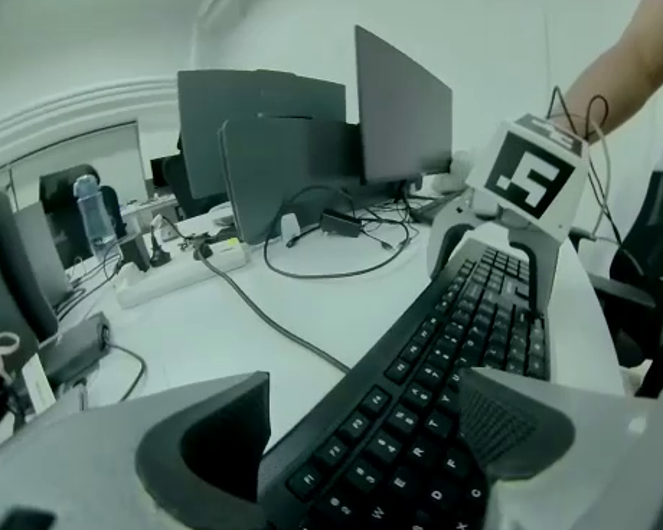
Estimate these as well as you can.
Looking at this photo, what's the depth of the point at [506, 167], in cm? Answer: ~11.3 cm
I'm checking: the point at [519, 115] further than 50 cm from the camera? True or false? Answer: true
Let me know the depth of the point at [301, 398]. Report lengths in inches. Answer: ~6.4 in
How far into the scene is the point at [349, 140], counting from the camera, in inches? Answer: ~20.0 in
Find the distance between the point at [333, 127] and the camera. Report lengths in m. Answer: ~0.465 m
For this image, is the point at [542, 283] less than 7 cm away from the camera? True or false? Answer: false
